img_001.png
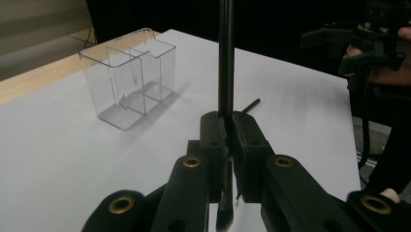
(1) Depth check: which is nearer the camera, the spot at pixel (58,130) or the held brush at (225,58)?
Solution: the held brush at (225,58)
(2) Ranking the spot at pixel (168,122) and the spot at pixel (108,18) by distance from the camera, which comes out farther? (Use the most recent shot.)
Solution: the spot at pixel (108,18)
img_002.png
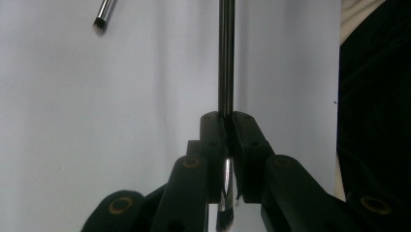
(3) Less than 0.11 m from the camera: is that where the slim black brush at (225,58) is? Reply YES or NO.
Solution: YES
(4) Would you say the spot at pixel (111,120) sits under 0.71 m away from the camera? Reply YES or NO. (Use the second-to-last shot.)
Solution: YES
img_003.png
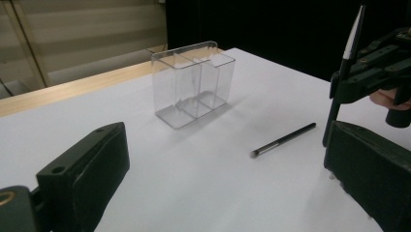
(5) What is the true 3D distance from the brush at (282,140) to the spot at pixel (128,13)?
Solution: 1.491 m
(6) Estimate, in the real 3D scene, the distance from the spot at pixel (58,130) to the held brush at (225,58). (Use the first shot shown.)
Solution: 0.290 m
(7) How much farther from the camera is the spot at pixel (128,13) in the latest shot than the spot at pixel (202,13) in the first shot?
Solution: 0.409 m
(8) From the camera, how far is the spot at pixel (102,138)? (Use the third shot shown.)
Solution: 0.072 m
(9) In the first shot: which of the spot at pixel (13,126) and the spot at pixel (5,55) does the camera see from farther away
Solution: the spot at pixel (5,55)
